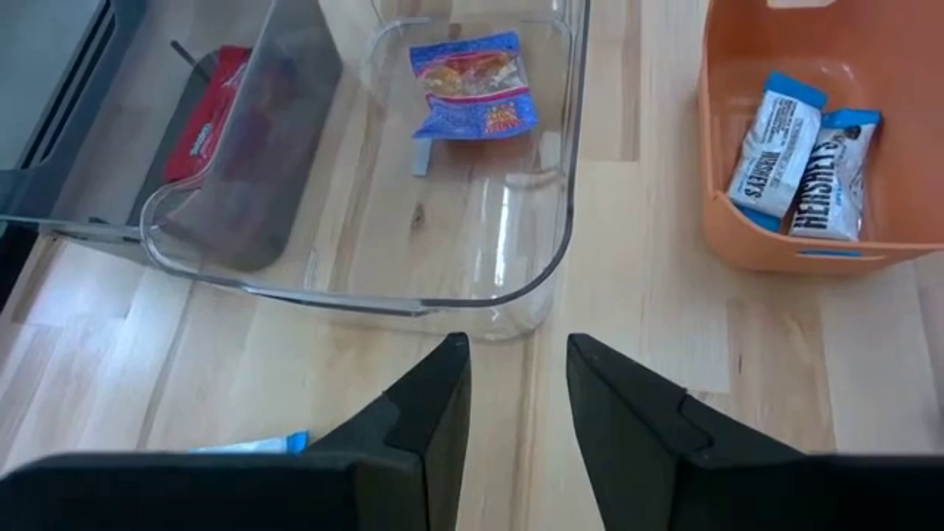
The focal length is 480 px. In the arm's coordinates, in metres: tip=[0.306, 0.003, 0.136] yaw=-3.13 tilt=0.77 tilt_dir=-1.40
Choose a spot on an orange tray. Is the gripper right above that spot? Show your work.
Orange tray: at (860, 46)
Going straight down, the gripper lands at: (540, 421)
Offset right in the image ≈ 0.185 m
Offset up in the image ≈ 0.189 m
Image right, in the arm's axes = (cos(yaw), sin(yaw)) = (cos(-3.13), sin(-3.13)) = (-1.000, -0.012)
Image up, in the arm's axes = (-sin(yaw), cos(yaw)) = (0.012, -1.000)
Move = offset right × image right + offset up × image up = 0.185 × (-1.000, -0.012) + 0.189 × (0.012, -1.000) = (-0.183, -0.191) m
New position = tip + move = (0.306, 0.003) + (-0.183, -0.191) = (0.123, -0.188) m
Length of the move = √((-0.183)² + (-0.191)²) = 0.265 m
Lined up (within 0.02 m)? 0.265 ≥ 0.02, so no
